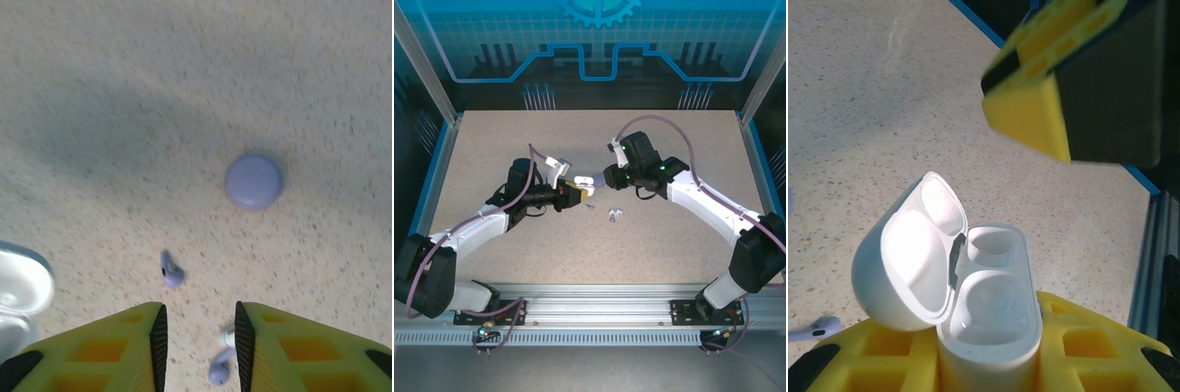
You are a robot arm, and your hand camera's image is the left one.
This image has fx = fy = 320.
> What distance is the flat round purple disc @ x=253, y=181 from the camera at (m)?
Estimated at 0.270 metres.
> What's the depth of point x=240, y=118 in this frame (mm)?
Roughly 309 millimetres from the viewpoint.
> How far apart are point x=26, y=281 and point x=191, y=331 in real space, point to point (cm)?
Approximately 18.8 centimetres.
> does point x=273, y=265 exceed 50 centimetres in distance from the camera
no
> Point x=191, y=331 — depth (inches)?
The depth is 10.4 inches.
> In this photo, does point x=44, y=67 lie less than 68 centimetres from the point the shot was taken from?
yes
